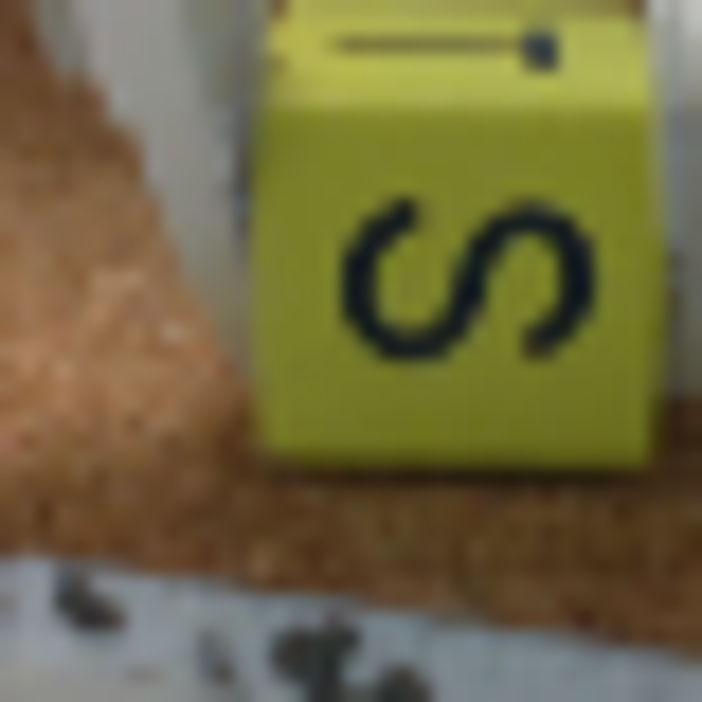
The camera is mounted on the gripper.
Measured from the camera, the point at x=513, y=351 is 6.9 in away.
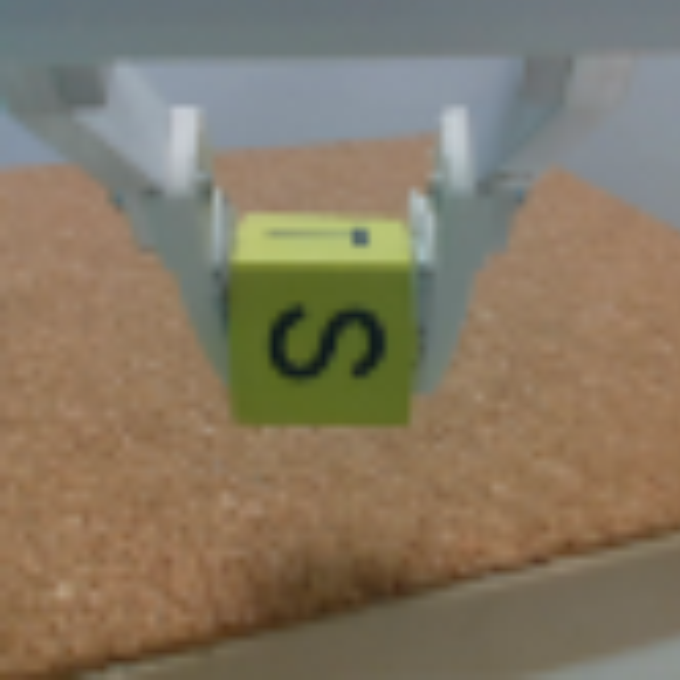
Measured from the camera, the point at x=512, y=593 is 8.4 in away.
